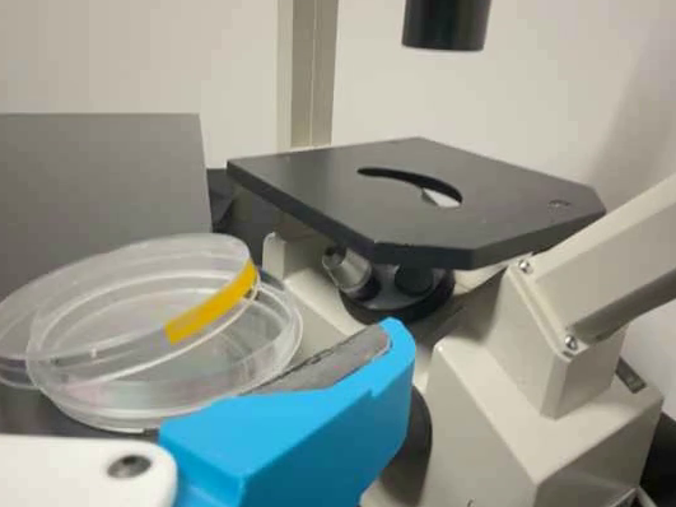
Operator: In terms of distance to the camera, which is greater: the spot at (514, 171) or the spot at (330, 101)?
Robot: the spot at (330, 101)
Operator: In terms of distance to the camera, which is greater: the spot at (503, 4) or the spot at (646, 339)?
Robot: the spot at (503, 4)
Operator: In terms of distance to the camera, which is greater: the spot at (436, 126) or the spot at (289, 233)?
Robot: the spot at (436, 126)
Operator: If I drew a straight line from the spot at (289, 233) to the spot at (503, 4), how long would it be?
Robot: 30.3 cm
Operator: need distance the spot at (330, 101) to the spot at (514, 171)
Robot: 15.0 cm
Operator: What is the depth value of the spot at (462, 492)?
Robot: 28.3 cm
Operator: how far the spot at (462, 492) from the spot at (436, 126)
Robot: 42.3 cm
